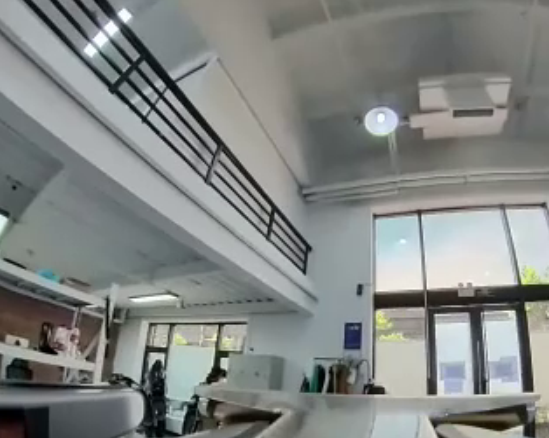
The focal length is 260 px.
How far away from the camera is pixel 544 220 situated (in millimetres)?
3432

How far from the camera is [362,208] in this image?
17.143 ft

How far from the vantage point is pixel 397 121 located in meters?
3.975

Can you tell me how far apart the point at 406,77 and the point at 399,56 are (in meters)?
0.392

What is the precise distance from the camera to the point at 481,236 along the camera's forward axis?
3.943 meters

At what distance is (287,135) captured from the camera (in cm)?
499.8

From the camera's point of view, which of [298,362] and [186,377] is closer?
[298,362]

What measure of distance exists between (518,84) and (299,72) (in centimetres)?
384.6

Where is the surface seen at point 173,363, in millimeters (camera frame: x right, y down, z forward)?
(-2511, 3170, 5614)

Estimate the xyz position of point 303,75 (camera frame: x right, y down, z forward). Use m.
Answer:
(0.399, -2.557, 4.703)

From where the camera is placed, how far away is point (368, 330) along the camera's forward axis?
3.792 m

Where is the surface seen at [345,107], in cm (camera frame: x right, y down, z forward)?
(123.5, -217.5, 497.6)

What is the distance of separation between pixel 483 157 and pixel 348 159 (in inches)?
110.25

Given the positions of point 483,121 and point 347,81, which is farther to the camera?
point 347,81

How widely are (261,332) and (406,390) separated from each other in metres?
2.839

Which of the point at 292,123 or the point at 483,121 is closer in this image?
the point at 483,121

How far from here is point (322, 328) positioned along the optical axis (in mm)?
4178

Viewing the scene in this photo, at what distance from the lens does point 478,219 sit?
416.5cm

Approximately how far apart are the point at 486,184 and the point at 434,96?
2038 mm

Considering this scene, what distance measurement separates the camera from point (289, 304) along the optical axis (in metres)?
4.062

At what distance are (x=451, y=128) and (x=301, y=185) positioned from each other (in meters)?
3.045
